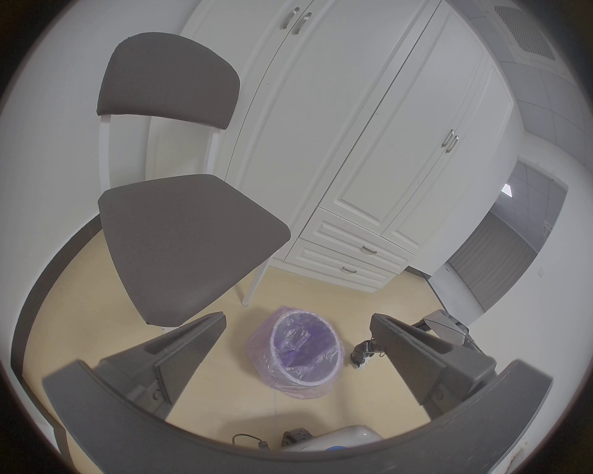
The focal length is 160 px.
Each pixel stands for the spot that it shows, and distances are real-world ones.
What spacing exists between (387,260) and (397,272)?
192 millimetres

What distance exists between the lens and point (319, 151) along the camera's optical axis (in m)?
0.549

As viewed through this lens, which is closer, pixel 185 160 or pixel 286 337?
pixel 286 337

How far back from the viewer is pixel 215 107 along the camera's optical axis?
0.346 m

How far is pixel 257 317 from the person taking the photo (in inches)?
25.33

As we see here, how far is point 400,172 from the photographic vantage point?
0.595 metres

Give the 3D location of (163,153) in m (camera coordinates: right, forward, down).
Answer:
(-0.544, 0.490, -0.349)

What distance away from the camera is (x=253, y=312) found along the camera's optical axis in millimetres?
655

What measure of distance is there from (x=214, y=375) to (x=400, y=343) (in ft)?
2.030

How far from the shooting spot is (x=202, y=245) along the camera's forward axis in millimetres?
259

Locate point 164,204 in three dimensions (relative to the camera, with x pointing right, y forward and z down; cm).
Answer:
(-28.6, 28.2, -7.4)

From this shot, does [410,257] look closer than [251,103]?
No

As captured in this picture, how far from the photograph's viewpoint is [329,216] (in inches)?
28.37

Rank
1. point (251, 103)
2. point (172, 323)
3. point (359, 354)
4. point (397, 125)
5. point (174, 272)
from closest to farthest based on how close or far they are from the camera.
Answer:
1. point (172, 323)
2. point (174, 272)
3. point (251, 103)
4. point (397, 125)
5. point (359, 354)

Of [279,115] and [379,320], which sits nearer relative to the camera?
[379,320]

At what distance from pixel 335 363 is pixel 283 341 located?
0.559ft

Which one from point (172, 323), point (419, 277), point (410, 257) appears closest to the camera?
point (172, 323)

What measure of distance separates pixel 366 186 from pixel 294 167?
1.045 ft

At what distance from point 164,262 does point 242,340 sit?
49.5 centimetres

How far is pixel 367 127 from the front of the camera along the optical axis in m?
0.491

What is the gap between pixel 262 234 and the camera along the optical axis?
1.211 feet

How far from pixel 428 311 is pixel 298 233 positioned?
1792 mm

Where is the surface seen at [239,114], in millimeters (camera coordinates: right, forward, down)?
(-196, 451, -431)
